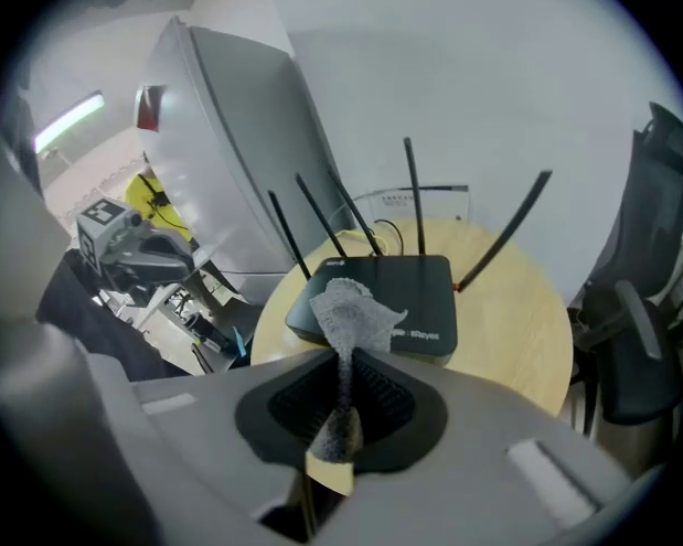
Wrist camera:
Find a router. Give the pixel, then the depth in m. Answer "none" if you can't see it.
<402, 301>, 0.223 metres

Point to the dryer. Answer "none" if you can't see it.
none

